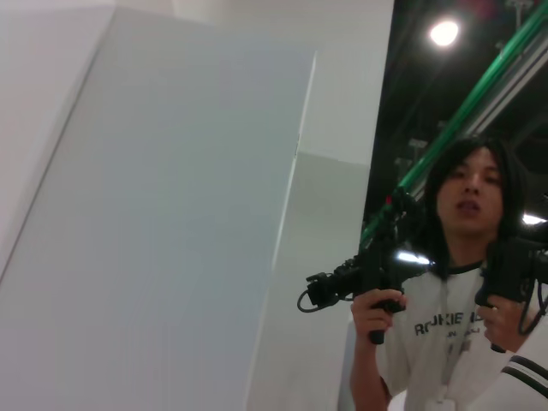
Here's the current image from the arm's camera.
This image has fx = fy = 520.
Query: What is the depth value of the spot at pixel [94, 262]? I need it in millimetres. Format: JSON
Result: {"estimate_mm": 772}
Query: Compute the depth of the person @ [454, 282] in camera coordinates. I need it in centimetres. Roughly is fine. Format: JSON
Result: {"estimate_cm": 103}
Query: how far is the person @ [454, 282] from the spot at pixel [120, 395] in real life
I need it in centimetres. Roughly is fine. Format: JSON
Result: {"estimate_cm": 66}
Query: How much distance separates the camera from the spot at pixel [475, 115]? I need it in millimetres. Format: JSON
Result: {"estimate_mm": 2978}
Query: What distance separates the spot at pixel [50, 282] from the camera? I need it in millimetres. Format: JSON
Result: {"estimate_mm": 754}
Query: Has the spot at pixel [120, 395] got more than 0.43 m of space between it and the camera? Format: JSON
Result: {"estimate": true}
